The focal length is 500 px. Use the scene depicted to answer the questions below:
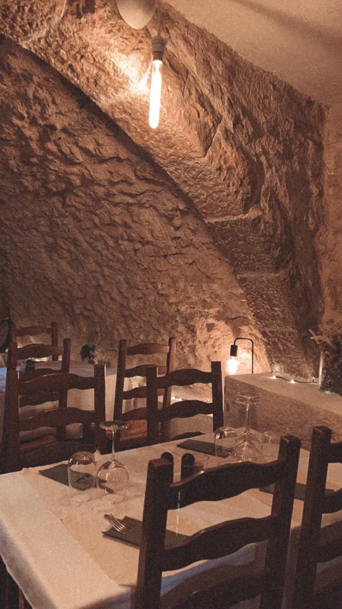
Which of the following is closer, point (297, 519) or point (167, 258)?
point (297, 519)

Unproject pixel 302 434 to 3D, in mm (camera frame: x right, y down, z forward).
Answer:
(633, 627, 2422)

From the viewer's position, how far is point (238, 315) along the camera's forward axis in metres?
3.54

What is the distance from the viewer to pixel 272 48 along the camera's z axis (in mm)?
2447

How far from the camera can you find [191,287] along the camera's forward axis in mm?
3643

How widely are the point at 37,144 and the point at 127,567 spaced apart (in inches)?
118

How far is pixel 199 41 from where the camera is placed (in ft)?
7.84

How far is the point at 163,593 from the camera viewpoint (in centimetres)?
106

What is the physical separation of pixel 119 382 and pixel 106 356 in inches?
71.0

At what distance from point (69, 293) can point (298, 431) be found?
2.97m

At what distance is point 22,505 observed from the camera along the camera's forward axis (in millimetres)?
1382

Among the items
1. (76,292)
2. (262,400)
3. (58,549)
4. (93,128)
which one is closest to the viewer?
(58,549)

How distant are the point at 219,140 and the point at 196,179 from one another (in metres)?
0.24

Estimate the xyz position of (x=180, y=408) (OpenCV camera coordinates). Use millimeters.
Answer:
(44, 463, 2238)

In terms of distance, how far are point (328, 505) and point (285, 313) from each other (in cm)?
180

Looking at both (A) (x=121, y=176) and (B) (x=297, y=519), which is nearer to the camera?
(B) (x=297, y=519)

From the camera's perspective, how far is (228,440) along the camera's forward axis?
1830 mm

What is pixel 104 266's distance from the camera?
420cm

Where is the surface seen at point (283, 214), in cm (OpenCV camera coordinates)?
(62, -50, 276)

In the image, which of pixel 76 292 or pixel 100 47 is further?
pixel 76 292

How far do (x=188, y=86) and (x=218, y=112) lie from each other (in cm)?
20

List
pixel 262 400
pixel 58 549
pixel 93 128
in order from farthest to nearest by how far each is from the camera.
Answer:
pixel 93 128 > pixel 262 400 > pixel 58 549

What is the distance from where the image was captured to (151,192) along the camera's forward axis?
3.33 metres
